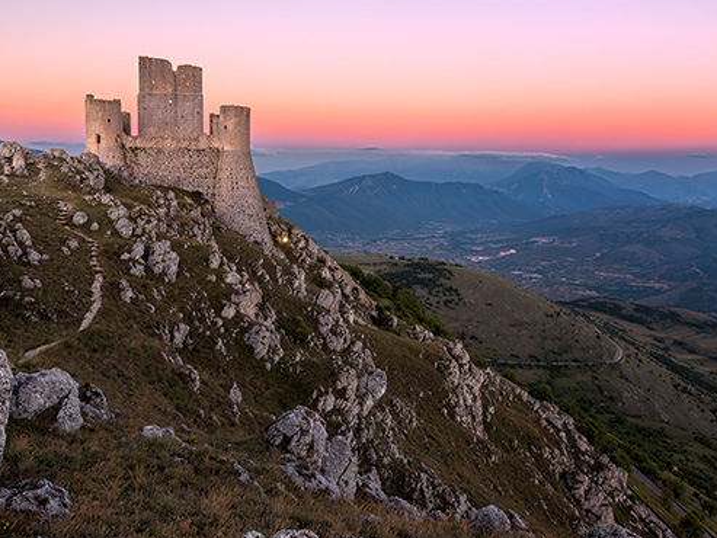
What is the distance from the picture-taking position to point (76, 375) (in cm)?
2052

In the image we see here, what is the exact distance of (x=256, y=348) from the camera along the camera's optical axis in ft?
112

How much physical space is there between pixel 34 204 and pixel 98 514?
34345 millimetres

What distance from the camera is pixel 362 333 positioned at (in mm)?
50546

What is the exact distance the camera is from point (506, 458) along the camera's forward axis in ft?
166

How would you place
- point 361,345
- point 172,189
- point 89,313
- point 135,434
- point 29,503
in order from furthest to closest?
point 172,189, point 361,345, point 89,313, point 135,434, point 29,503

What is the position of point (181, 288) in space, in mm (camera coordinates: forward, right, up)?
(34513, -14083, -1547)

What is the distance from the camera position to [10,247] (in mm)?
28056

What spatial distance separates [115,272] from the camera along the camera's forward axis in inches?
1258

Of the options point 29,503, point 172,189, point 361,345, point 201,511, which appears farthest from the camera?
point 172,189

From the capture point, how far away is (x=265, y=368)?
33.9 m

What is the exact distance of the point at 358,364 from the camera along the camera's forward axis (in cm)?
4374

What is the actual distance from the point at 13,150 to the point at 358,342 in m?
42.8

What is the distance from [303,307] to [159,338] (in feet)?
62.8

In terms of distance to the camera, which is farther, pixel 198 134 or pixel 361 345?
pixel 198 134

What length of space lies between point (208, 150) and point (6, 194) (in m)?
26.3

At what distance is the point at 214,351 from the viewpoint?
31923 mm

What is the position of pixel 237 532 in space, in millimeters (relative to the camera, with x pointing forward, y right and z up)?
(12098, -3313, -7211)

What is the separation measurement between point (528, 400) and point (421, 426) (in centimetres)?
3596

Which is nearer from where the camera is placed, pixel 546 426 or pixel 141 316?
pixel 141 316

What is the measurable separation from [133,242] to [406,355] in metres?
31.9

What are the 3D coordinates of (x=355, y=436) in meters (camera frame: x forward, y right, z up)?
(33.09, -0.25, -12.56)

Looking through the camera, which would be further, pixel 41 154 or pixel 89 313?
pixel 41 154
